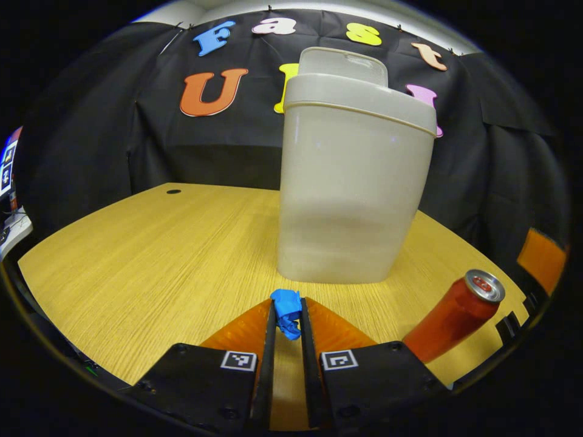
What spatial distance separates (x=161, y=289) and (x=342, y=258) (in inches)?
9.54

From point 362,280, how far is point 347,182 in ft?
0.53

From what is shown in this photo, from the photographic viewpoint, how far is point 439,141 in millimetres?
599

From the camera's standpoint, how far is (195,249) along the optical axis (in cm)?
29.4

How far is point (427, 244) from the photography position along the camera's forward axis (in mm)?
394

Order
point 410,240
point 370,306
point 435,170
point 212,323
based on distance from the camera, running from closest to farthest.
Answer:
point 212,323 → point 370,306 → point 410,240 → point 435,170

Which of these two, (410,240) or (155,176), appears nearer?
(410,240)

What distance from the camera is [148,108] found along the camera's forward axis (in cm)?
55.9

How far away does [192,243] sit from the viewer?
311 mm

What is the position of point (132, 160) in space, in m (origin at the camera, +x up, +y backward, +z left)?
(0.309, -0.626, 0.729)

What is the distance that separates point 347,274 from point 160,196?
609 millimetres

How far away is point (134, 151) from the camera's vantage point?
24.24 inches

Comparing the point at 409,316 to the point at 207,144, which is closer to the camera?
the point at 409,316

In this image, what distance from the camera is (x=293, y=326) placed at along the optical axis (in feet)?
0.39

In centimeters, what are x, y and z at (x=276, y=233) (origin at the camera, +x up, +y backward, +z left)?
(-3.5, -39.9, 3.1)

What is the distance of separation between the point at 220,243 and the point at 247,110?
65.1cm

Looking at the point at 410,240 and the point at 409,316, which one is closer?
the point at 409,316

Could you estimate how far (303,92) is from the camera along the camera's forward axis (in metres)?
0.16

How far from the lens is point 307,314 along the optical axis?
118 millimetres

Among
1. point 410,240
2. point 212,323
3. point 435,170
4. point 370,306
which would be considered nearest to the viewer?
point 212,323

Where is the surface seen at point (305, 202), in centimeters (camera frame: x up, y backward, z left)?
(2.0, -21.3, -1.5)

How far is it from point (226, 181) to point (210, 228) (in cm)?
41.5

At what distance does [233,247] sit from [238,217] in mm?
147
